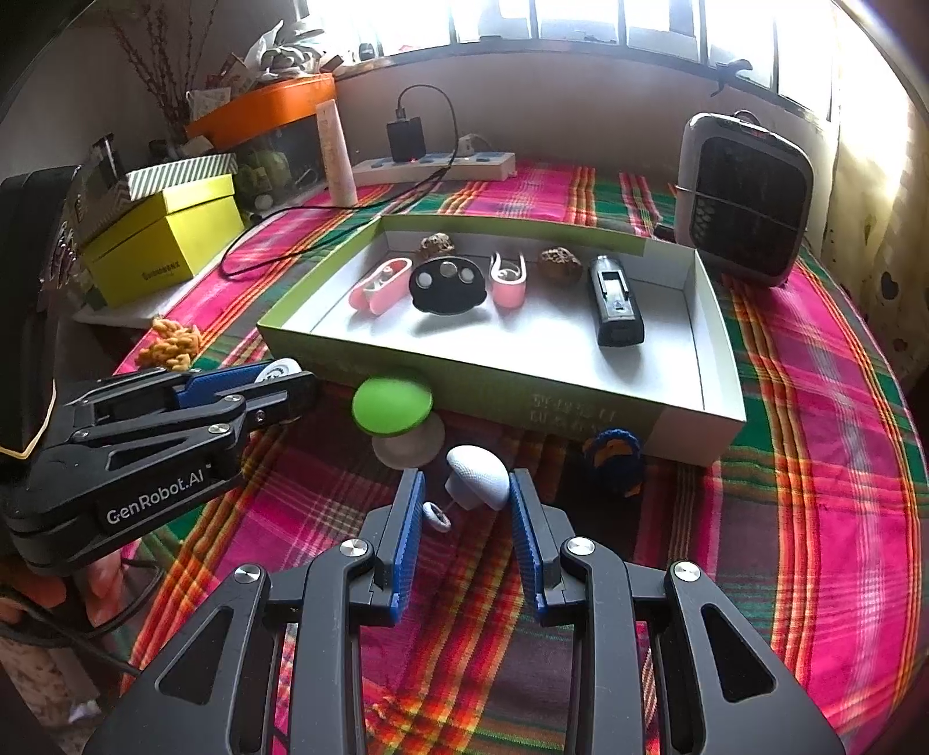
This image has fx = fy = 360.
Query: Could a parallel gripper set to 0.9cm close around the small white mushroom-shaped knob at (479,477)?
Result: no
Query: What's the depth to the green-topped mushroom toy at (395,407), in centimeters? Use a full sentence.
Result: The range from the camera to the green-topped mushroom toy at (395,407) is 13.6cm.
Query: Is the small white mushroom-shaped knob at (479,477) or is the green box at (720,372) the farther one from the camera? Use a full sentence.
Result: Between the small white mushroom-shaped knob at (479,477) and the green box at (720,372), the greater distance from the camera belongs to the green box.
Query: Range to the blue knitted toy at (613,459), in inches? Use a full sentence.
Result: The distance between the lens and the blue knitted toy at (613,459) is 4.9in.
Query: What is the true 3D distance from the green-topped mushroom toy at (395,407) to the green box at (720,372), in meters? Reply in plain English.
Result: Straight-line distance, the green-topped mushroom toy at (395,407) to the green box at (720,372): 0.147m.
